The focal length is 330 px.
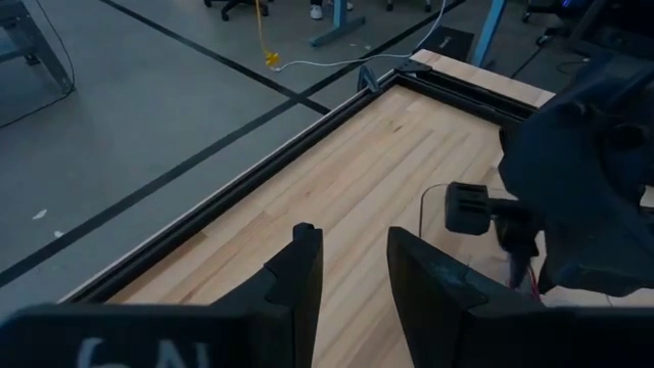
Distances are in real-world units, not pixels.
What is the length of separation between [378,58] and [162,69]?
166.0 cm

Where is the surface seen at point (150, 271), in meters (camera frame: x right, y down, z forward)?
(-0.212, 0.100, 0.391)

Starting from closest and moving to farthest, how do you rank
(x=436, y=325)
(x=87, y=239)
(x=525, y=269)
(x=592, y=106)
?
(x=436, y=325), (x=592, y=106), (x=525, y=269), (x=87, y=239)

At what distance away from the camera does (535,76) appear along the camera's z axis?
2.53 m

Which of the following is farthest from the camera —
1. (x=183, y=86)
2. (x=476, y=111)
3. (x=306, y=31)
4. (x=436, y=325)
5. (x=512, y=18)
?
(x=512, y=18)

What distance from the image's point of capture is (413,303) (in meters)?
0.08

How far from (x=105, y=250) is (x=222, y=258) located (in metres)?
1.28

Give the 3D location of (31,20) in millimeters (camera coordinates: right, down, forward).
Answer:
(-1834, -1023, 2022)

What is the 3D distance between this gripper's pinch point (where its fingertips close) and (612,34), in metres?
0.20

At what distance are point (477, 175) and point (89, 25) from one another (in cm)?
371.8

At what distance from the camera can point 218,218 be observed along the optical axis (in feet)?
1.47

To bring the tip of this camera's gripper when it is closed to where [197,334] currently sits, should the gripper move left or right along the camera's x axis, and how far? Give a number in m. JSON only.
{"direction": "left", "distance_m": 0.024}

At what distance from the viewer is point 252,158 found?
5.882ft

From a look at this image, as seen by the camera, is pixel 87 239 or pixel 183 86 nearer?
pixel 87 239

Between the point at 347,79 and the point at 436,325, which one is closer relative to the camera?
the point at 436,325

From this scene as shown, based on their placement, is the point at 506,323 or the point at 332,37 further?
the point at 332,37

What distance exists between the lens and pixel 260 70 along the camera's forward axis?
8.116 feet

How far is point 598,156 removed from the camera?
16.6 cm

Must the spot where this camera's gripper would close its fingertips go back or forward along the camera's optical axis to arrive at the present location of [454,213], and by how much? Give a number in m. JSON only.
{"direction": "forward", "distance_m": 0.159}

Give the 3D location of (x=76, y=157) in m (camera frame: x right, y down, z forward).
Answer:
(-1.372, -0.159, 1.776)

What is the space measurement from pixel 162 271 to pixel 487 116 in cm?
58.7

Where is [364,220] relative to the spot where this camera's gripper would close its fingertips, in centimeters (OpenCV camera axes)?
(3.8, 2.6, 34.3)

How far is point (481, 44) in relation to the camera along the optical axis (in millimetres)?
2097

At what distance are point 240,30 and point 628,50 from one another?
323.0 centimetres

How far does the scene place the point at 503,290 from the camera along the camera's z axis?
0.07 metres

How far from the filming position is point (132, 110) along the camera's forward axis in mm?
2085

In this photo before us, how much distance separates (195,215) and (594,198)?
41.0 cm
